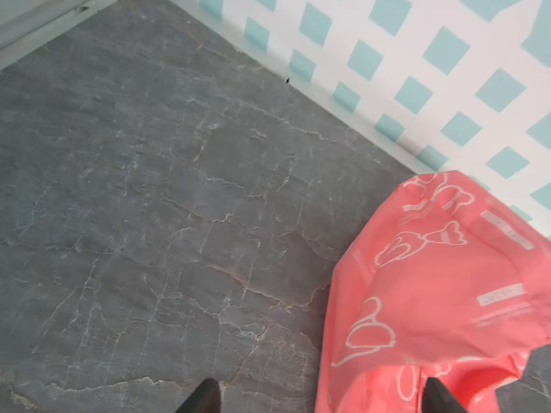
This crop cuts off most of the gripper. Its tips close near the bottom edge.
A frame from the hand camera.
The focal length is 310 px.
Is the hood located at (x=446, y=288) further left than the gripper is? (yes/no) No
Could you estimate how far the hood located at (x=446, y=288) is from the camera? Reply in plain English. The hood located at (x=446, y=288) sits about 17.5 cm away.
